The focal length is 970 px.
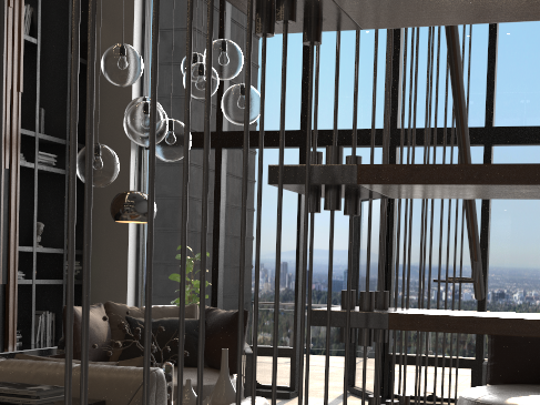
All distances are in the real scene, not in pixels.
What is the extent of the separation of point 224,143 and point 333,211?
8033 millimetres

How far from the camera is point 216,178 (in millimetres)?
9483

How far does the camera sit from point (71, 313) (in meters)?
0.87

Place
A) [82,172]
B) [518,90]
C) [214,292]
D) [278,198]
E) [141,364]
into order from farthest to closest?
[214,292], [518,90], [82,172], [141,364], [278,198]

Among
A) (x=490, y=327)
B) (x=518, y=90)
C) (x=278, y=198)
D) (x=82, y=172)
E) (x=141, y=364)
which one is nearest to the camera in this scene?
(x=278, y=198)

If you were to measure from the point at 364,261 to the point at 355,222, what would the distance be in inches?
17.6

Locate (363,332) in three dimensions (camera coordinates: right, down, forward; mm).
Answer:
(163, 227, 1685)

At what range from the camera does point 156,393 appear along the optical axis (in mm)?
3450

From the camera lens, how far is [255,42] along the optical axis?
957 centimetres

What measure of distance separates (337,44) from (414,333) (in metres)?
7.55

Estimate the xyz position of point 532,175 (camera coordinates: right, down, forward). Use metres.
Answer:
(0.36, -0.04, 1.33)

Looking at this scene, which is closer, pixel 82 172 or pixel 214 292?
pixel 82 172

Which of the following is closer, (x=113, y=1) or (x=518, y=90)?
(x=518, y=90)

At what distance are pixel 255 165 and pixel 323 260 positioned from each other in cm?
1795

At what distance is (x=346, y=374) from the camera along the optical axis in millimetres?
1574

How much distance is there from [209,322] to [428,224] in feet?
7.82

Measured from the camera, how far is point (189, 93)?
111 centimetres

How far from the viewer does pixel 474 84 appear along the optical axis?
28.9 ft

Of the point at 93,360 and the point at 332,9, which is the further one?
the point at 93,360

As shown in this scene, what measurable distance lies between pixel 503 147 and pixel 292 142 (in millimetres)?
1951

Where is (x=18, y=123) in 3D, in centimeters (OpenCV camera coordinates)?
(-211, -65, 832)

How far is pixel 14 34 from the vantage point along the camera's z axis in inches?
327

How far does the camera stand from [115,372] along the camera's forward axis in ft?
11.3
